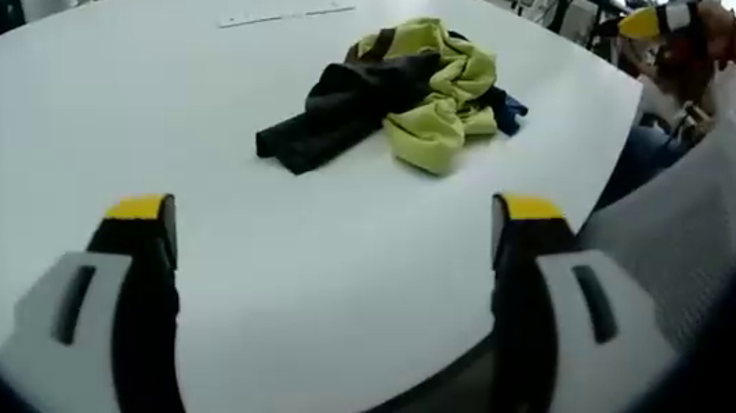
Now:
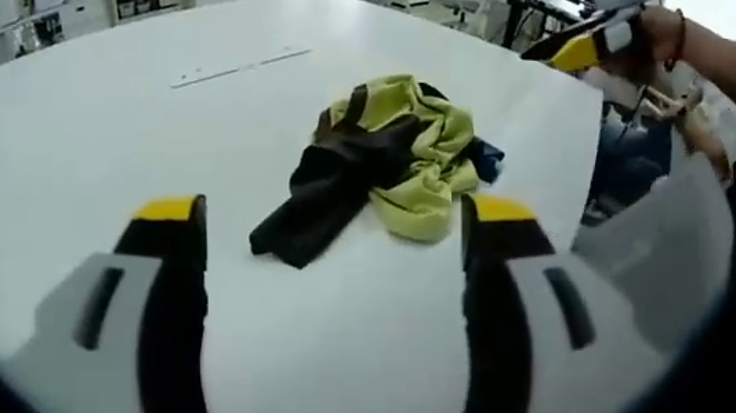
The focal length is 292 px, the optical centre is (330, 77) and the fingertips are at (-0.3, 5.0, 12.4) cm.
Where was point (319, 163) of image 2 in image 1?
[337, 80]
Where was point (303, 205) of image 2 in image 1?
[315, 112]
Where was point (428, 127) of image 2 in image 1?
[449, 64]
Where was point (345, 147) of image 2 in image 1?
[367, 72]
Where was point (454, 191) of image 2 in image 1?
[469, 132]
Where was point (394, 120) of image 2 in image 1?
[416, 54]
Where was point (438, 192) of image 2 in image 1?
[449, 123]
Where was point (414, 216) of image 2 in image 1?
[422, 142]
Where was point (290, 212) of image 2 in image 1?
[302, 119]
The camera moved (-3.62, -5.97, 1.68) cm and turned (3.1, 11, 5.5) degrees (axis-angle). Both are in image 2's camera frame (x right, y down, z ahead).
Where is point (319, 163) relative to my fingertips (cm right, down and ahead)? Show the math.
Match in image 1: (337, 80)
Lens distortion: small
Corrected for the turn = (337, 80) rotated by (-3.1, -11, -5.5) degrees = (282, 98)
Parallax in y = 98 - 163 = -65 px
Pixels from centre = 98 - 77 = 21 px
Depth = (focal length * move down - pixels from centre * move ahead) / parallax = (292 * (-5.97) - 21 * 1.68) / (-65) = (-1743.24 - 35.28) / (-65) = -1778.52 / (-65) = 27.4 cm
Right of the camera ~ -1.1 cm
Down from the camera ~ 8.3 cm
Offset = (right, down, depth) - fingertips = (-1.1, 8.3, 27.4) - (-0.3, 5.0, 12.4) = (-0.8, 3.3, 15.0) cm
Between the fingers? no
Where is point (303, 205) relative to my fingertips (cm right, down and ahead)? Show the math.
Match in image 1: (315, 112)
Lens distortion: too large to triangulate
Depth ~ 23.6 cm
Right of the camera ~ -2.4 cm
Down from the camera ~ 11.0 cm
Offset = (right, down, depth) - fingertips = (-2.4, 11.0, 23.6) - (-0.3, 5.0, 12.4) = (-2.1, 6.0, 11.2) cm
Between the fingers? no
